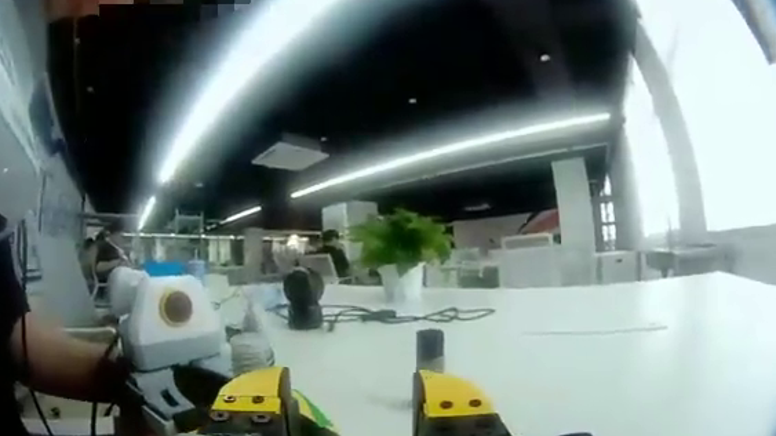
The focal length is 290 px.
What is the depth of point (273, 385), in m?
0.087
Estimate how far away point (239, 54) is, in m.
1.999
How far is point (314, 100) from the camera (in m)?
2.941
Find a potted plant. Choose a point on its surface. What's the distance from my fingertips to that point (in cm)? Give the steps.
Where the fingertips would meet: at (387, 351), depth ~ 12.8 cm
Potted plant: at (400, 240), depth ~ 90.7 cm
Ahead = object depth - fingertip depth = 90.7 - 12.8 = 77.9 cm
Right of the fingertips ~ 10.3 cm
Down from the fingertips ~ -3.0 cm
Distance = sqrt(ahead**2 + right**2 + down**2) = sqrt(77.9**2 + 10.3**2 + (-3.0)**2) = 78.6 cm
